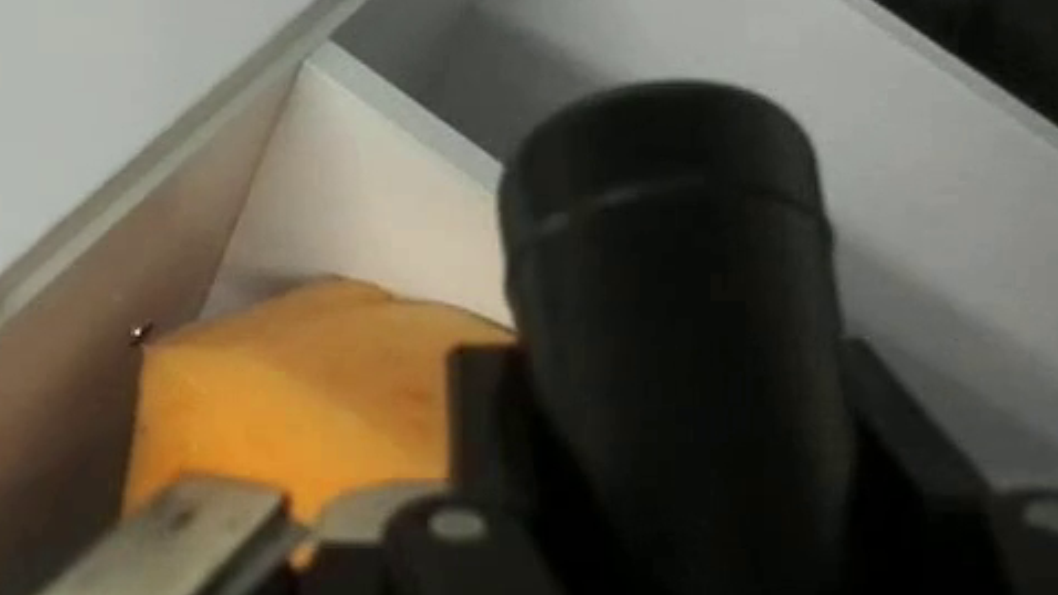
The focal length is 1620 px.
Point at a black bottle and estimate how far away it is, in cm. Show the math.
Position in the image: (673, 264)
Edge pixels: (530, 373), (842, 340)
Apparent size = sqrt((842 - 530)^2 + (373 - 340)^2) = 314 px
True size: about 2.8 cm
Depth = focal length * true size / apparent size = 1620 * 2.8 / 314 = 14.4 cm
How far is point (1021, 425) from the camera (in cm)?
39.8
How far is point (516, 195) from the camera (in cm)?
16.0
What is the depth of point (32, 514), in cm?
34.4
